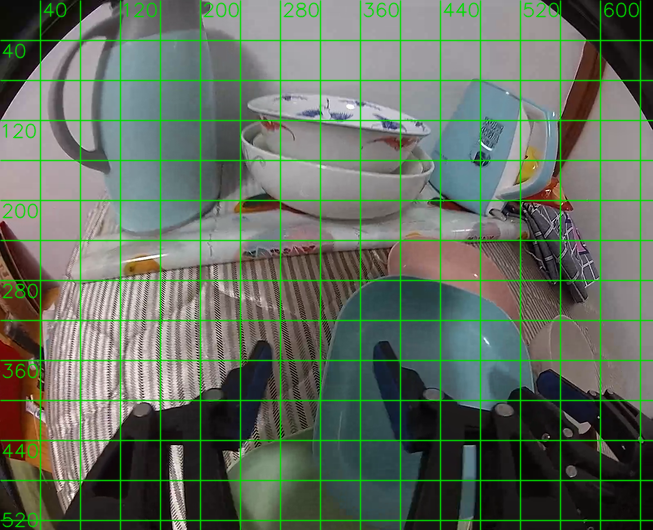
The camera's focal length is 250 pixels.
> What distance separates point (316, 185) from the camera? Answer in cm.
17.1 centimetres.
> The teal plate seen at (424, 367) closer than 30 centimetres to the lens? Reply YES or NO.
YES.
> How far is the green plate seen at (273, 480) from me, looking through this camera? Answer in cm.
10.0 centimetres.
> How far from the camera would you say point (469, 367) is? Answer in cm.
13.8 centimetres.
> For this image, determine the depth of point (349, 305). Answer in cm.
12.8 centimetres.
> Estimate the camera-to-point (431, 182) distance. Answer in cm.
34.0 centimetres.
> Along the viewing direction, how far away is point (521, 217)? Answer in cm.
31.0 centimetres.
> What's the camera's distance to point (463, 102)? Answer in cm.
24.4 centimetres.
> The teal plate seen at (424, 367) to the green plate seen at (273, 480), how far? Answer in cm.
10.9 centimetres.
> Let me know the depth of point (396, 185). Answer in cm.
17.3 centimetres.
